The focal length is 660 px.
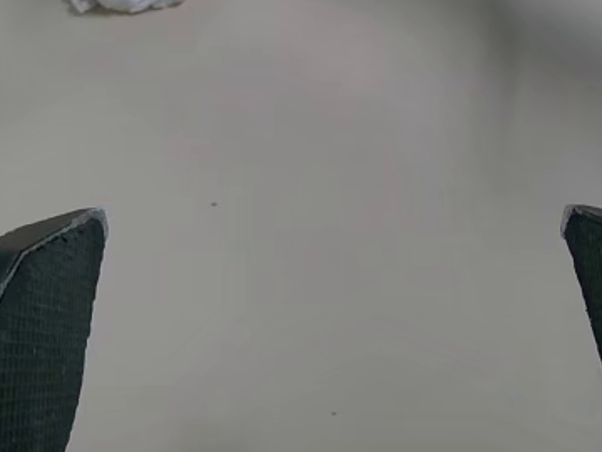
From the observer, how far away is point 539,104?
26.1cm

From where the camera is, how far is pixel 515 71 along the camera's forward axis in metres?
0.274

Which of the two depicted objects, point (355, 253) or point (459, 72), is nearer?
point (355, 253)

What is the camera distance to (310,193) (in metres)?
0.232

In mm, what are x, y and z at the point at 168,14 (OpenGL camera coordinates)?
(-62, 99, -298)

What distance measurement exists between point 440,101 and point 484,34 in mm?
52

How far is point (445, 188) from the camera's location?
233 millimetres

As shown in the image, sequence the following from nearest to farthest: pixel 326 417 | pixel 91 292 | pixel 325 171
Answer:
pixel 91 292 → pixel 326 417 → pixel 325 171

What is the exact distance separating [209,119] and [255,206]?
4.9 centimetres

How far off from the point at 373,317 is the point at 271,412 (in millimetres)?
42

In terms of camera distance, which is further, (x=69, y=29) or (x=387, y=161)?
(x=69, y=29)

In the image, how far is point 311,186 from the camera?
0.767 ft

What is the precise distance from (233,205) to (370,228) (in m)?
0.048

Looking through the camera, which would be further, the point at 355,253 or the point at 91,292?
the point at 355,253

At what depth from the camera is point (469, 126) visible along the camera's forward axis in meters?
0.253

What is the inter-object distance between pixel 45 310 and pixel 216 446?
11.3 cm

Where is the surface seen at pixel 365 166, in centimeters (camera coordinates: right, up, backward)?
(2.3, 2.2, -24.0)

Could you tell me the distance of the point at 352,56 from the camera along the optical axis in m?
0.280

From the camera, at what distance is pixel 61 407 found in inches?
3.22

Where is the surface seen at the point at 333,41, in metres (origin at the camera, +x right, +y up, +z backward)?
(0.014, 0.082, -0.287)

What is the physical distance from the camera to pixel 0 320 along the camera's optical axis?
0.067 m

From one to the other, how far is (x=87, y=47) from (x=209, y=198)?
0.352ft

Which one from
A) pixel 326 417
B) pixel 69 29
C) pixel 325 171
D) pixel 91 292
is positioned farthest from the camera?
pixel 69 29
